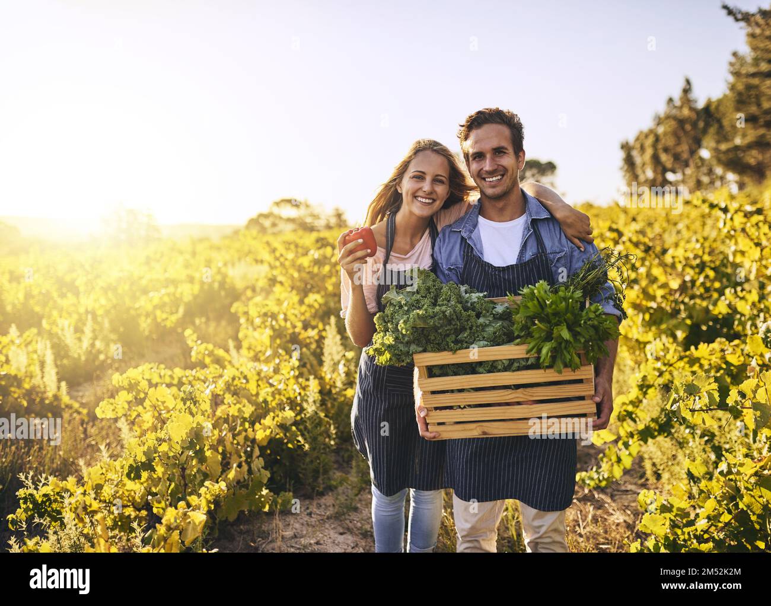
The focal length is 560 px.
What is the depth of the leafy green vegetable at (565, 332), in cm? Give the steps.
Edge pixels: (513, 325), (619, 325)
Physical size: about 32.7 cm
Size in pixels = 619 - 513 = 106 px
Distance from the camera = focal length * physical size / size in pixels = 560 * 32.7 / 106 = 172.8 cm
